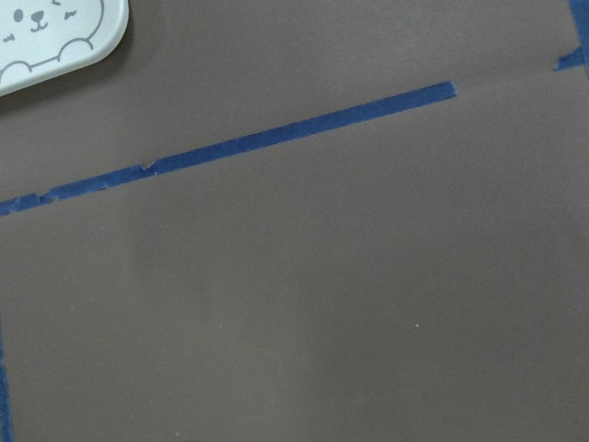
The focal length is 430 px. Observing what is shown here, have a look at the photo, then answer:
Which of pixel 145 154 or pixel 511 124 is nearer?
pixel 511 124

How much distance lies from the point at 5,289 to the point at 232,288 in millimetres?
166

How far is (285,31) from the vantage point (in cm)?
26.2

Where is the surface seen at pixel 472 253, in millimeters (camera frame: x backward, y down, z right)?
(-232, 19, 96)

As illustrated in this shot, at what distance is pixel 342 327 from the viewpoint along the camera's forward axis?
0.801 feet

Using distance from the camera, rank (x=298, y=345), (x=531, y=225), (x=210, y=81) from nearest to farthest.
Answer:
(x=531, y=225)
(x=298, y=345)
(x=210, y=81)

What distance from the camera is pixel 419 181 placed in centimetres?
24.0

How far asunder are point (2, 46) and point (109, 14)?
89 millimetres

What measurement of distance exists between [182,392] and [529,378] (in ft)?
0.648

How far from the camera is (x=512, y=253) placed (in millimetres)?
228

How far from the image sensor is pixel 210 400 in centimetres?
25.8

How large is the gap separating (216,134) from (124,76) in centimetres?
7.8

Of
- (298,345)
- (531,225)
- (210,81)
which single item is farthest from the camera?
(210,81)

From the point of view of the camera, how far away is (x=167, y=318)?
267 millimetres

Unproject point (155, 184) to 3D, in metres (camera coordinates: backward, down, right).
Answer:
(-0.274, -0.023, -0.090)

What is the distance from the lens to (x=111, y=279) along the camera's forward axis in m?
0.277

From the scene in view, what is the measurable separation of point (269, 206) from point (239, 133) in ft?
0.164

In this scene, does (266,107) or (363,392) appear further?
(266,107)

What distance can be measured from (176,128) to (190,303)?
0.112 meters

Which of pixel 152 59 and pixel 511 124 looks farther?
pixel 152 59

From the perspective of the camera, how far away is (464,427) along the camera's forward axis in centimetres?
22.8

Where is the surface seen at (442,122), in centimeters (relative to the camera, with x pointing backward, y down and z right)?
(-23.9, -5.4, 8.2)

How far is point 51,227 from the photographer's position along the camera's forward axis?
0.288 meters
